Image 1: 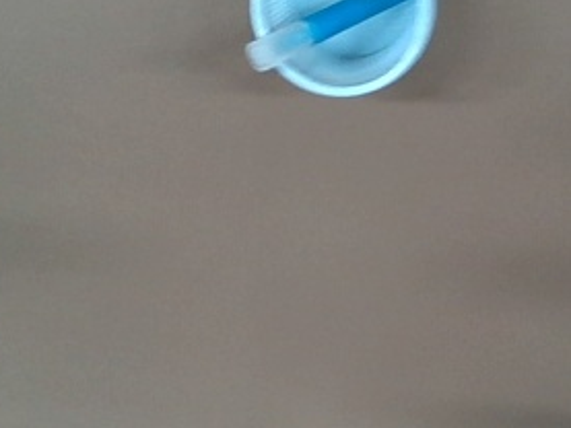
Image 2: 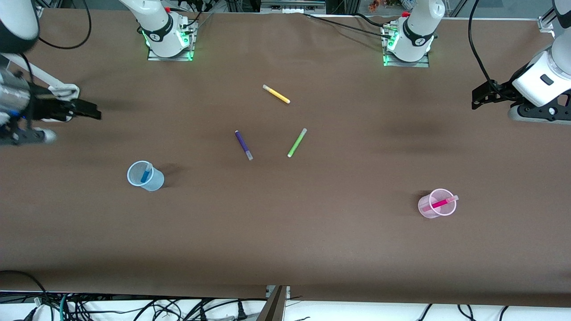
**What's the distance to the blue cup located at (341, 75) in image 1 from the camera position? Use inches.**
17.3 in.

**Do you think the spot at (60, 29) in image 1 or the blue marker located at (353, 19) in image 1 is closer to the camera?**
The blue marker located at (353, 19) in image 1.

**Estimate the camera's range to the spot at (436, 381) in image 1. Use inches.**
22.5 in.

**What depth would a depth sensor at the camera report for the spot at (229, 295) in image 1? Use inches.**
22.5 in.

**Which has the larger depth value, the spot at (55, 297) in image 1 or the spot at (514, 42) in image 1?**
The spot at (55, 297) in image 1.

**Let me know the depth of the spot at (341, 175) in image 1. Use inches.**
20.9 in.

